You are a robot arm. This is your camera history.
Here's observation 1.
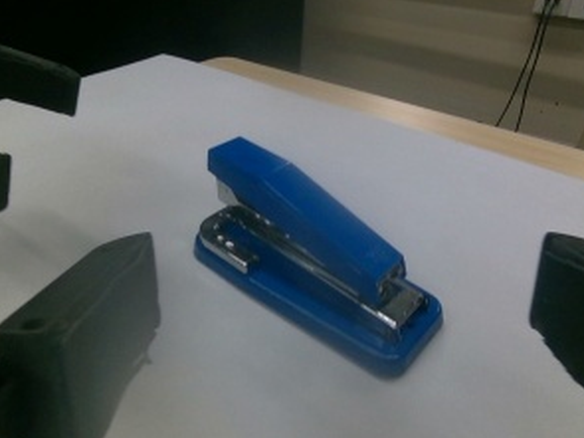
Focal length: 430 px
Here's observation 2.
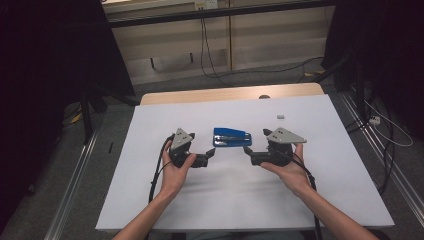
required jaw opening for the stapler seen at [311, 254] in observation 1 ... 2.3 inches
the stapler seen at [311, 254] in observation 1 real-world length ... 5.1 inches
